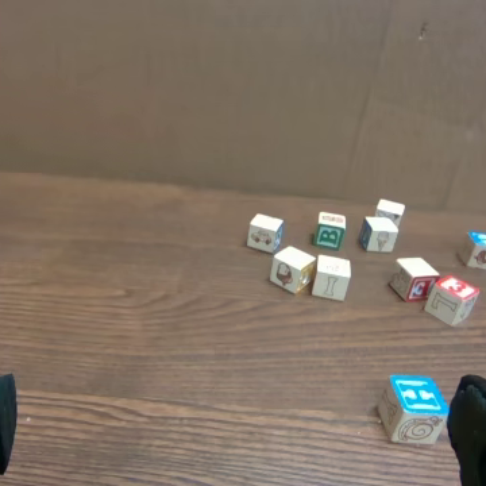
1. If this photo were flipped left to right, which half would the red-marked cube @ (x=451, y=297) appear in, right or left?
left
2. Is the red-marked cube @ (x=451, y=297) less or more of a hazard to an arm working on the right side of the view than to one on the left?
more
